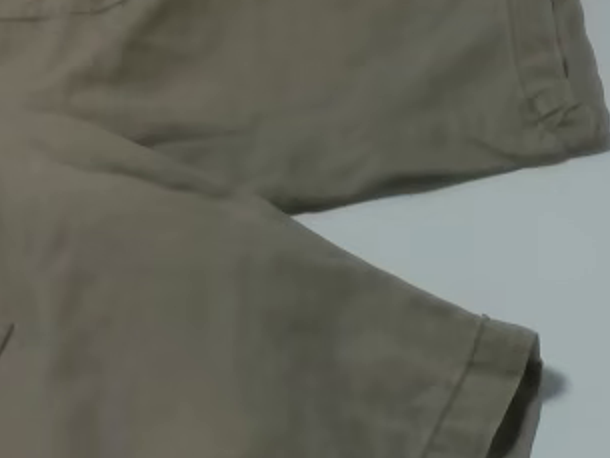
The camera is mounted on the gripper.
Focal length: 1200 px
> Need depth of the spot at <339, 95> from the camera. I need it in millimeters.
The depth is 532mm.
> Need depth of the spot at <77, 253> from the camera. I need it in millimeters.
The depth is 461mm.
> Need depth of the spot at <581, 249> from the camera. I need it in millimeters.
The depth is 476mm.
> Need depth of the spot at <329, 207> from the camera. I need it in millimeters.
The depth is 497mm.
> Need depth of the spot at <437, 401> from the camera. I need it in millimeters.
The depth is 424mm.
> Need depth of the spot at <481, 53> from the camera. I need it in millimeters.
The depth is 538mm.
